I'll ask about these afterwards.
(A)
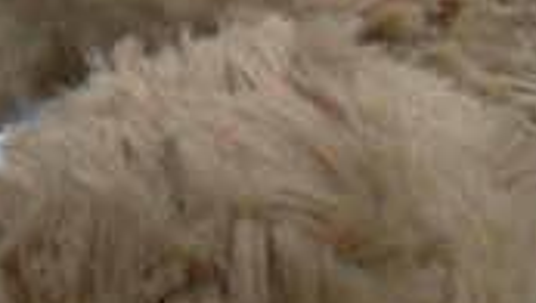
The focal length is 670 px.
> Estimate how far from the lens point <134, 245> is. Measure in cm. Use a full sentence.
From the viewpoint of this photo, point <134, 245> is 6.8 centimetres away.
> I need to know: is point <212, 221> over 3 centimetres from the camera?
yes
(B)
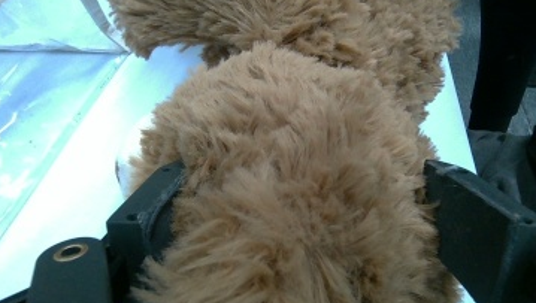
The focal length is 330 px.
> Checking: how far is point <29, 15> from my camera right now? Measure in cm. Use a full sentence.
From where the picture was taken, point <29, 15> is about 37.6 centimetres away.
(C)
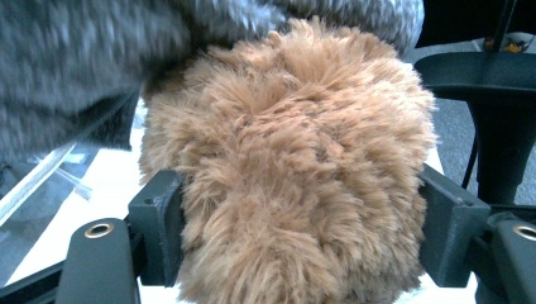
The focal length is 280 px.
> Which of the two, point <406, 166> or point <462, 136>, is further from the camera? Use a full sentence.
Out of point <406, 166> and point <462, 136>, the one further from the camera is point <462, 136>.
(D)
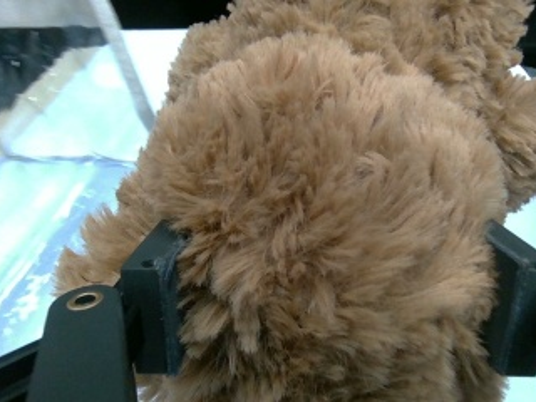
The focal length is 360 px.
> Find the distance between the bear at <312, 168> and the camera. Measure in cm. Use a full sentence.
The bear at <312, 168> sits 7.4 centimetres from the camera.
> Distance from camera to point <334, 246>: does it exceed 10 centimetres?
no
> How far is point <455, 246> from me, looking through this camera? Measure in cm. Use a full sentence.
The camera's distance to point <455, 246> comes out to 7.3 centimetres.
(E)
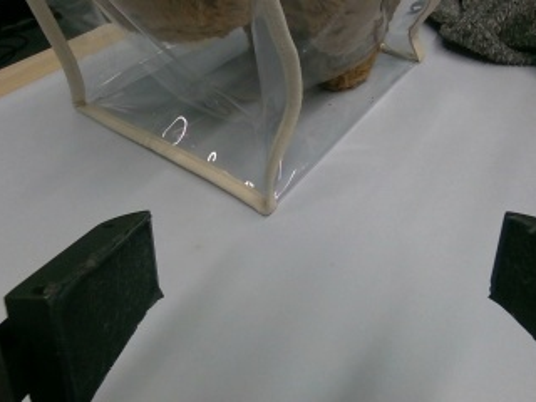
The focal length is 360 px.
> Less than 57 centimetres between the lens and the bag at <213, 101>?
yes
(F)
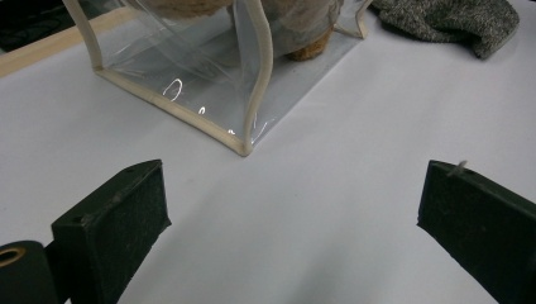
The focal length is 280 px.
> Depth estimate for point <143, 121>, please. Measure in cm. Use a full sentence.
The range from the camera to point <143, 121> is 25.4 centimetres.
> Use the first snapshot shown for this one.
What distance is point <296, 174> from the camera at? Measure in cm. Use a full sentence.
From the lens, point <296, 174> is about 7.4 centimetres away.
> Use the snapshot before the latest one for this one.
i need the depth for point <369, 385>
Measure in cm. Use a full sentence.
The camera's distance to point <369, 385> comes out to 16.9 centimetres.
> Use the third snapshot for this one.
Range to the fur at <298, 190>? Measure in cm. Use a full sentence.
The camera is separated from the fur at <298, 190> by 7.2 centimetres.
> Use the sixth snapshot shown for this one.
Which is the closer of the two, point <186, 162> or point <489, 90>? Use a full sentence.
From the camera's viewpoint, the closer of point <186, 162> and point <489, 90> is point <186, 162>.
